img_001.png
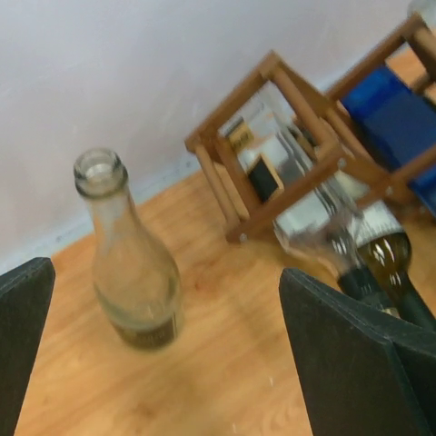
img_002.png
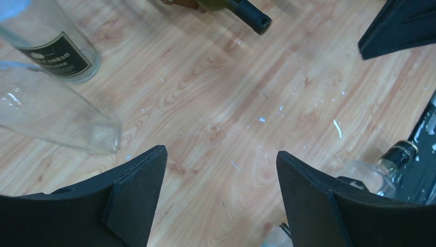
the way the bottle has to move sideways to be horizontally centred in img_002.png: right.
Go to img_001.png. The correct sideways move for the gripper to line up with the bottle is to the left.
